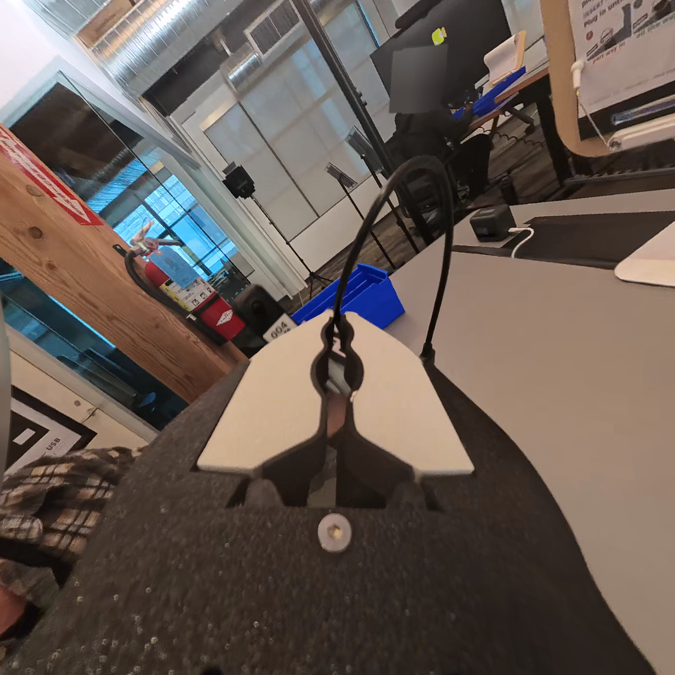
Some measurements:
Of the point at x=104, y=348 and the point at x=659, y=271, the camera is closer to the point at x=659, y=271.
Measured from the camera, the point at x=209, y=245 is 184 in away.
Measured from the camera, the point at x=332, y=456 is 17 in away.
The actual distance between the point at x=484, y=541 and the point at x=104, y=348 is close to 180 in.
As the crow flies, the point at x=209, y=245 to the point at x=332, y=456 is 199 in.
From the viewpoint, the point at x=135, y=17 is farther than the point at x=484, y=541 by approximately 89 in.
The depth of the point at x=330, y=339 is 5 in.
